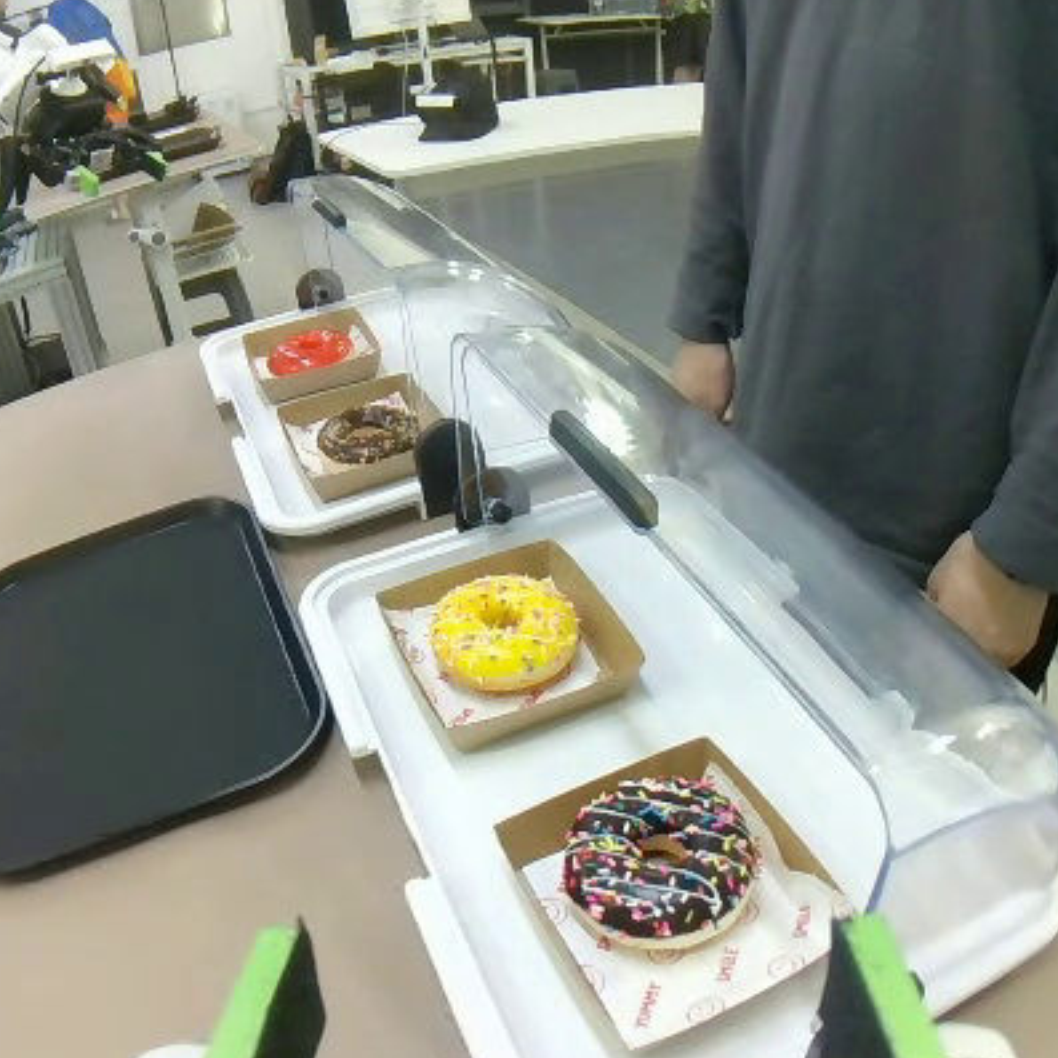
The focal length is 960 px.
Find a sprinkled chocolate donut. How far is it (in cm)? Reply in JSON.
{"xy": [659, 864], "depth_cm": 44.4}
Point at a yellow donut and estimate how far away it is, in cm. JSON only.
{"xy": [507, 635], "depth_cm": 58.1}
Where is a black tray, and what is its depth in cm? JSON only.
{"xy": [139, 688], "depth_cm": 62.4}
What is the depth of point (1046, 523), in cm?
51.1
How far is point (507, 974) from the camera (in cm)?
43.7
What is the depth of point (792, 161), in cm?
58.0
